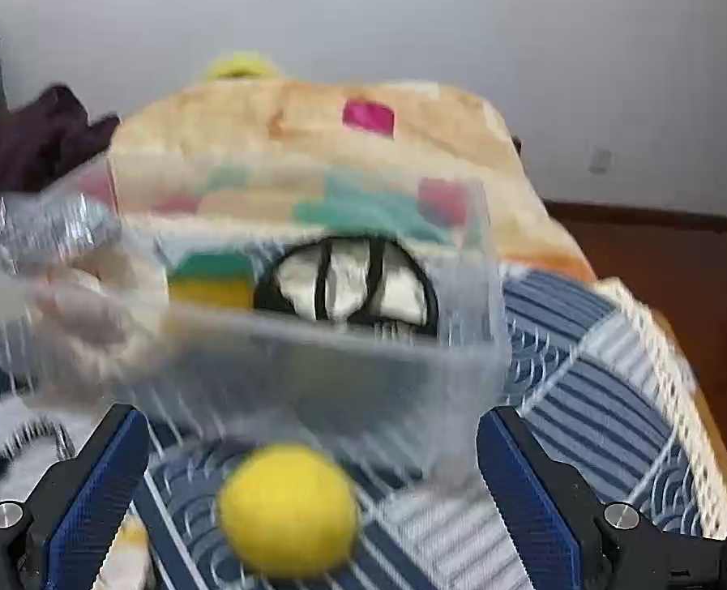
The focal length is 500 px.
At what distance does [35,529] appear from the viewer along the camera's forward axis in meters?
0.06

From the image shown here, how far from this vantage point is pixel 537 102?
153.4 cm

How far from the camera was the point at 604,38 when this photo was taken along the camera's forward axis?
139.4 cm

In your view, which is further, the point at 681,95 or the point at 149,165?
the point at 681,95

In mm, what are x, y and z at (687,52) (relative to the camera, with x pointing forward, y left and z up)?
(1398, -1219, 869)

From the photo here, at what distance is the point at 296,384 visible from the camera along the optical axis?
0.590ft

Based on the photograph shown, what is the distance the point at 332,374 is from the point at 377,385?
0.02m

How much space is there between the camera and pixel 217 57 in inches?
55.24

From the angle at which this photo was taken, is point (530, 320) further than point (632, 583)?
Yes

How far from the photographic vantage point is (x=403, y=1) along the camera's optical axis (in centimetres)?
133.3

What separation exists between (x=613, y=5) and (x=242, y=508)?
5.889ft

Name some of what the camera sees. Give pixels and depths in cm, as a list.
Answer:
- yellow ball (288, 510): 14.8 cm

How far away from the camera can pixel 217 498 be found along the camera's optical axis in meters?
0.18

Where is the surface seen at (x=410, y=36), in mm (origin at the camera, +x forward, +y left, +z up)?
(1401, -161, 796)

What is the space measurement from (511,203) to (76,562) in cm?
63.5

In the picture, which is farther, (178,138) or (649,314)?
(178,138)

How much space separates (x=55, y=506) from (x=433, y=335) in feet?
0.68

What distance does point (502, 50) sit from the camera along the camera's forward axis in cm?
143.1
